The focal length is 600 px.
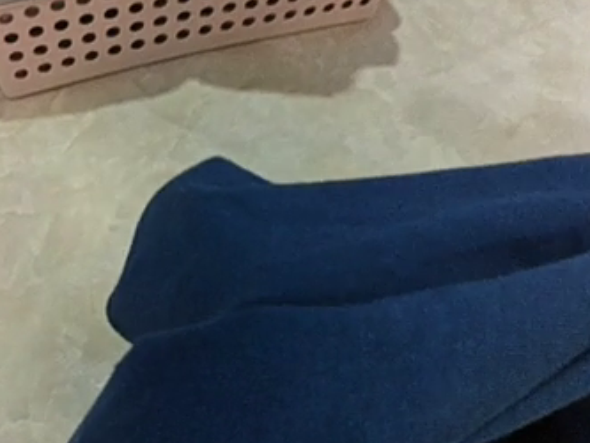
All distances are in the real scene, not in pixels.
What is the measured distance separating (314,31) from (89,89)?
0.163 m

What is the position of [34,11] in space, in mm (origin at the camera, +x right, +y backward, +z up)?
(-138, -290, 115)

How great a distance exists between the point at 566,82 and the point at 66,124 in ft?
1.200

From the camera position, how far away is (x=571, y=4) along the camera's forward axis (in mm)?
494

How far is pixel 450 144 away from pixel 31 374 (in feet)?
0.926

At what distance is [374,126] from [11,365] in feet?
0.833

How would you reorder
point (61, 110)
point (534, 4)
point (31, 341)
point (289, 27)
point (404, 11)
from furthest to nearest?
point (534, 4) → point (404, 11) → point (289, 27) → point (61, 110) → point (31, 341)

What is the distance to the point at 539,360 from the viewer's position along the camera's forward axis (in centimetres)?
10.0

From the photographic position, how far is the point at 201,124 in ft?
1.167

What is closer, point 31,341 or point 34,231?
point 31,341

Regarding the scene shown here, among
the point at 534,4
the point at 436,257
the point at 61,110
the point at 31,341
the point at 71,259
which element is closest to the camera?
the point at 436,257

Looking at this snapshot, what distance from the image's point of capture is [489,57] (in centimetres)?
43.0

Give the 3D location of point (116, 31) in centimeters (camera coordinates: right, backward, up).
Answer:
(-10.4, -33.2, 11.3)

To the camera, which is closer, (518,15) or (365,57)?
(365,57)

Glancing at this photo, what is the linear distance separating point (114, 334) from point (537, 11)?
0.427 meters

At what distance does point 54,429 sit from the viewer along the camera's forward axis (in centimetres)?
25.4

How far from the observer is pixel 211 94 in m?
0.369

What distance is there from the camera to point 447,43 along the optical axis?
16.94 inches

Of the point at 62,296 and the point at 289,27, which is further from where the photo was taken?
the point at 289,27

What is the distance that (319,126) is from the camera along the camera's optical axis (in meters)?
0.369

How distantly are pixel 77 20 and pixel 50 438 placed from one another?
22.5 cm

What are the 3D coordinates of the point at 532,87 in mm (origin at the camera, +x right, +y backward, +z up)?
(179, -422, 98)

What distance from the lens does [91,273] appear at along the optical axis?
0.297 metres
